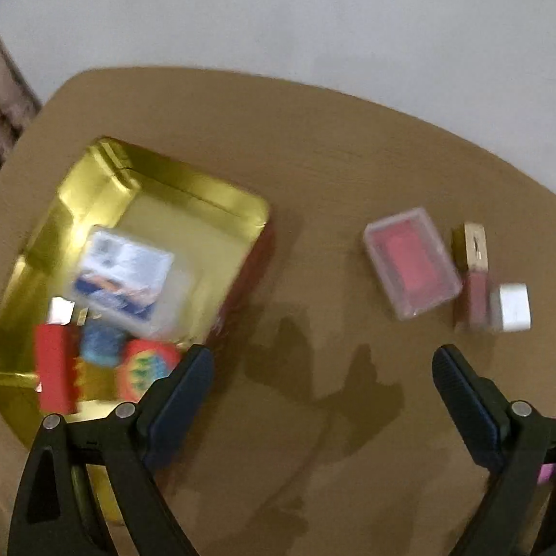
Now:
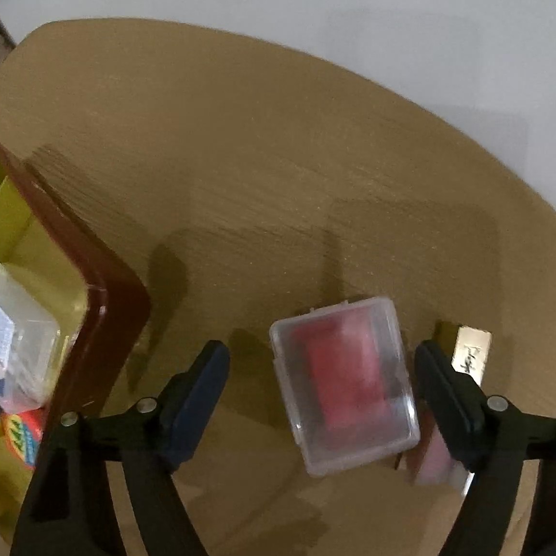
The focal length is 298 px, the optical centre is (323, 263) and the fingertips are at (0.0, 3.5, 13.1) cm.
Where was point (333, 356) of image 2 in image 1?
[401, 246]
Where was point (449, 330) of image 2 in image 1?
[459, 233]
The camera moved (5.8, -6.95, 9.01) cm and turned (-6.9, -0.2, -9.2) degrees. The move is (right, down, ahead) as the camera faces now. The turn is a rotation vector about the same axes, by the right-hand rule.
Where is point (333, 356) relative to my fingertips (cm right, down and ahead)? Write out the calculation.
In image 1: (401, 246)
Lens distortion: small
With the camera's turn undone = (401, 246) rotated by (6.9, 0.2, 9.2) degrees = (408, 223)
Disparity in y = 223 - 356 = -133 px
Pixels from centre = 223 - 263 = -40 px
Depth = (focal length * move down - pixels from centre * move ahead) / disparity = (298 * (-6.95) - (-40) * 9.01) / (-133) = (-2071.1 - (-360.4)) / (-133) = -1710.7 / (-133) = 12.9 cm
Right of the camera ≈ 0.5 cm
Down from the camera ≈ 4.2 cm
Offset = (right, down, depth) - fingertips = (0.5, 4.2, 12.9) - (0.0, 3.5, 13.1) = (0.5, 0.7, -0.2) cm
Is that point where the fingertips would close? yes
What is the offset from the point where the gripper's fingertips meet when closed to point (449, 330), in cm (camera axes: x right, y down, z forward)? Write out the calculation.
In image 1: (459, 233)
Lens distortion: noticeable, but triangulation still works here
With the camera's turn undone = (459, 233) rotated by (6.9, 0.2, 9.2) degrees = (468, 219)
Disparity in y = 219 - 330 = -111 px
Pixels from centre = 219 - 263 = -44 px
Depth = (focal length * move down - pixels from centre * move ahead) / disparity = (298 * (-6.95) - (-44) * 9.01) / (-111) = (-2071.1 - (-396.44)) / (-111) = -1674.66 / (-111) = 15.1 cm
Right of the camera ≈ 6.9 cm
Down from the camera ≈ 3.7 cm
Offset = (right, down, depth) - fingertips = (6.9, 3.7, 15.1) - (0.0, 3.5, 13.1) = (6.9, 0.2, 2.0) cm
Is that point where the fingertips would close? no
